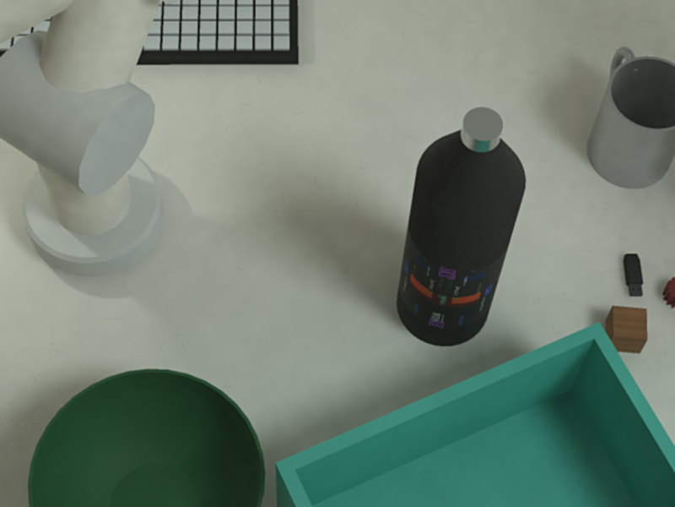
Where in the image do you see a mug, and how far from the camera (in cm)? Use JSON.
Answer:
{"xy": [644, 105], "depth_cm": 137.7}

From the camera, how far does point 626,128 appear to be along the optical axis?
128.5 cm

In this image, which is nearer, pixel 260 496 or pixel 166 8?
pixel 260 496

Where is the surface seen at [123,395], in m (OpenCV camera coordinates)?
(-0.186, 0.123, 1.193)

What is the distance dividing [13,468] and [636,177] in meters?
0.651

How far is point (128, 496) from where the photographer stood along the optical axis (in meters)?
1.201

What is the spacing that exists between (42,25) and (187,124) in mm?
188

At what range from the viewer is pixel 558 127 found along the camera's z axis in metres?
1.397

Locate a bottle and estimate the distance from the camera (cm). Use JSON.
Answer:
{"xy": [459, 231], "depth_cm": 108.4}

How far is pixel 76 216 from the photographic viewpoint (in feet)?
4.112

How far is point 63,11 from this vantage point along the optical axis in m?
1.107

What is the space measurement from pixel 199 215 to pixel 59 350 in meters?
0.189

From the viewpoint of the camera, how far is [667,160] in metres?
1.335

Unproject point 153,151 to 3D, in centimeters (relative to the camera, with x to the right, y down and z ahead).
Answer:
(-18.4, -10.1, 137.0)

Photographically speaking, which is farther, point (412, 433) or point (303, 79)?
point (303, 79)

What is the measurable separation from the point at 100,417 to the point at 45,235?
0.636ft

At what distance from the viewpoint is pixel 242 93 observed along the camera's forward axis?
4.611ft

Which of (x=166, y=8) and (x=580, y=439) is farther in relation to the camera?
(x=166, y=8)

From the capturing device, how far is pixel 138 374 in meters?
1.175
